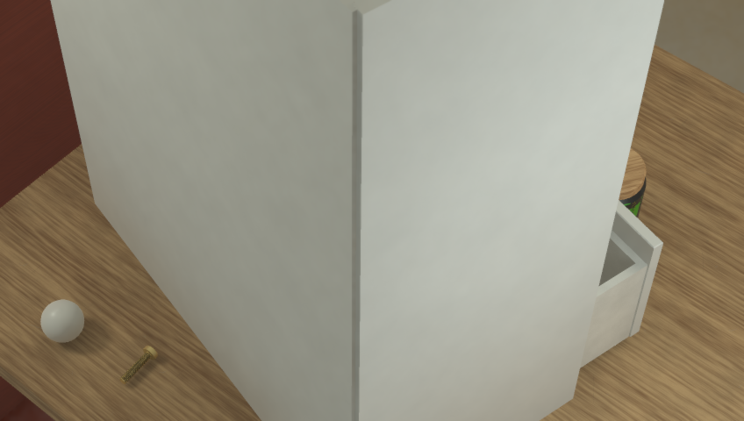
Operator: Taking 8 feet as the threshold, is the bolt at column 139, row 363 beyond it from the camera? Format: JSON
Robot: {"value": false}
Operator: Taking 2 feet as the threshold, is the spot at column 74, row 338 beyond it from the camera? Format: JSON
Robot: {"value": true}
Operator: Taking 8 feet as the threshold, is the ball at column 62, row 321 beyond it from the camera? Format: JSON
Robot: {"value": false}
